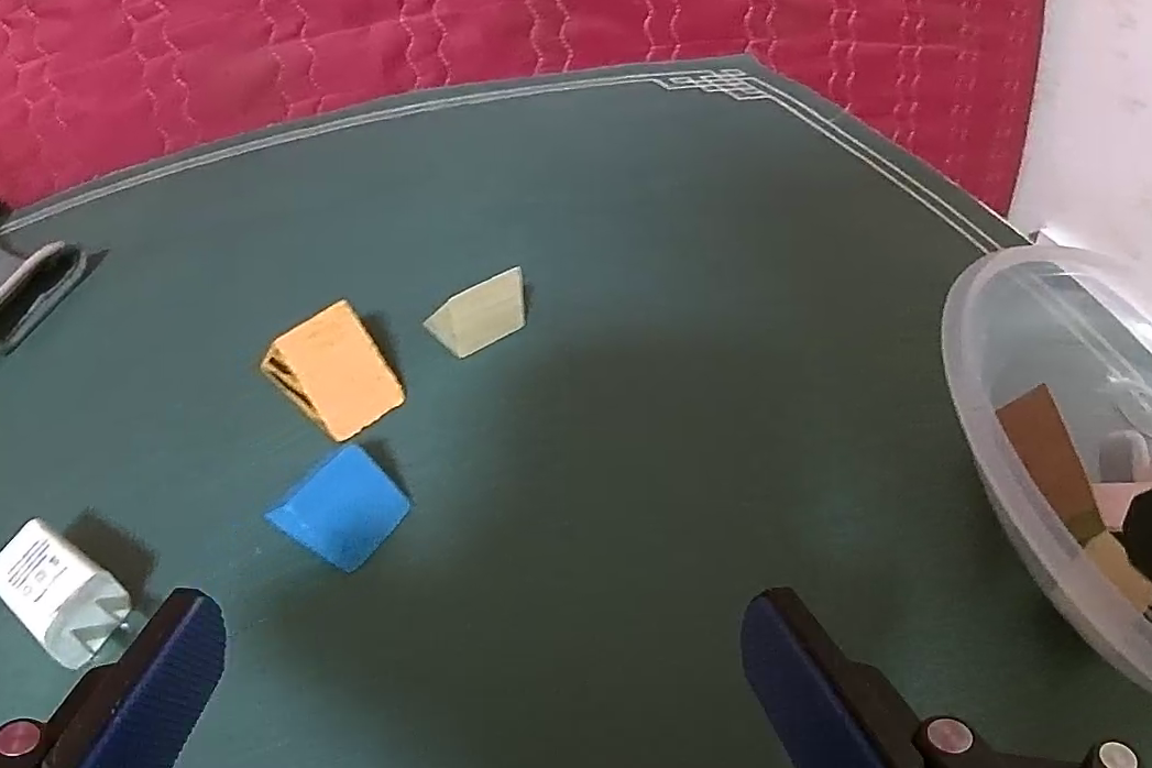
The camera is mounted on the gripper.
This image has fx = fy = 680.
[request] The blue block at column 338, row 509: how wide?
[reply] 33 millimetres, roughly.
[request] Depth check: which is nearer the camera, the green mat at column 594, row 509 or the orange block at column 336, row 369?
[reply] The green mat is in front.
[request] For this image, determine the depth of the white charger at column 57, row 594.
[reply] Roughly 159 millimetres.
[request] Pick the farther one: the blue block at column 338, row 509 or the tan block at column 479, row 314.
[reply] the tan block
